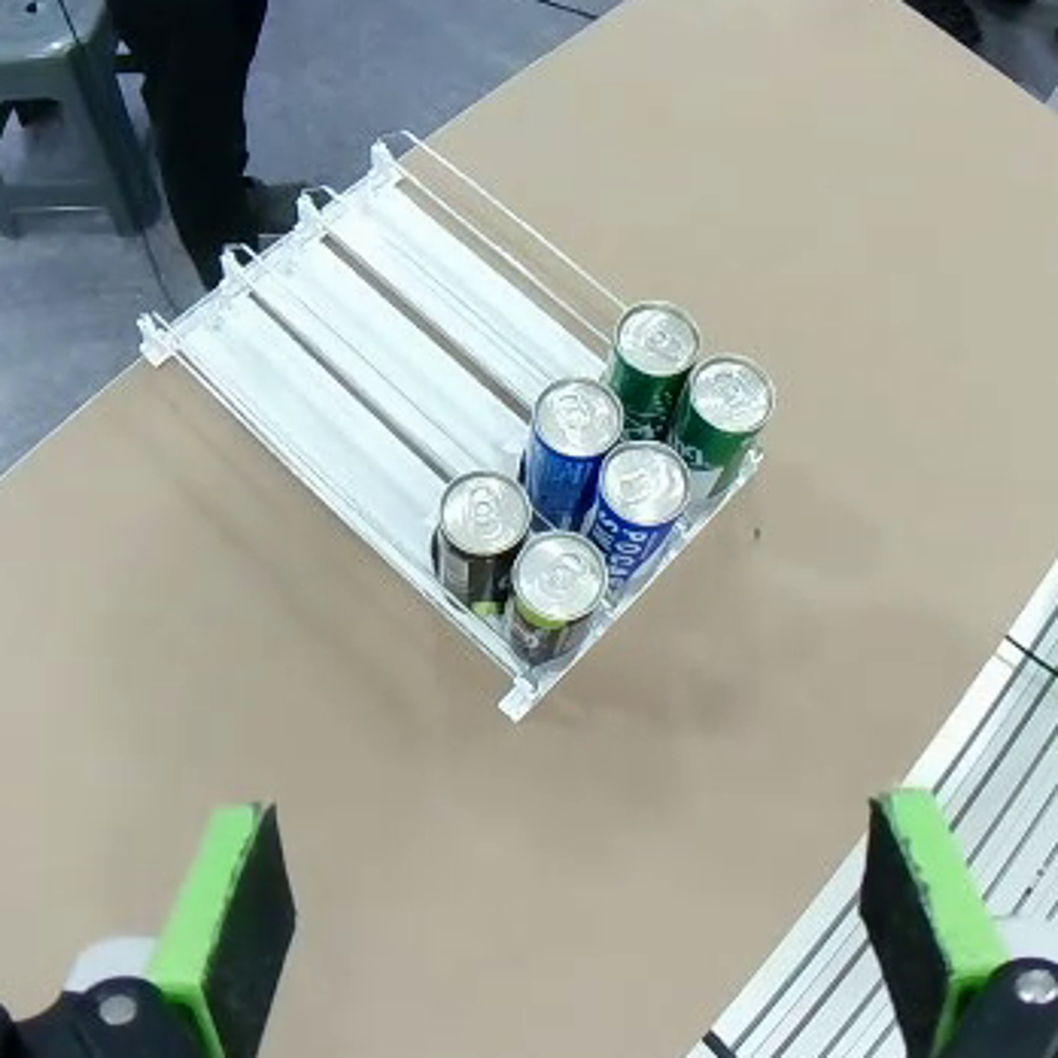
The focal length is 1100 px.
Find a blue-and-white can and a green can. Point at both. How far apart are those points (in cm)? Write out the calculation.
Blue-and-white can: pixel (646, 481), depth ≈ 60.2 cm
Green can: pixel (652, 348), depth ≈ 63.9 cm
Difference in the image plane ≈ 7.8 cm
Depth difference = 63.9 - 60.2 = 3.7 cm
Straight-line distance = √(difference in the image plane² + depth difference²) = √(7.8² + 3.7²) = 8.6 cm
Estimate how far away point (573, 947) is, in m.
0.629
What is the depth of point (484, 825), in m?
0.653
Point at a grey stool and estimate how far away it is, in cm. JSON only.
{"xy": [16, 50], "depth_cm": 145.8}
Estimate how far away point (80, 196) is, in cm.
175.5
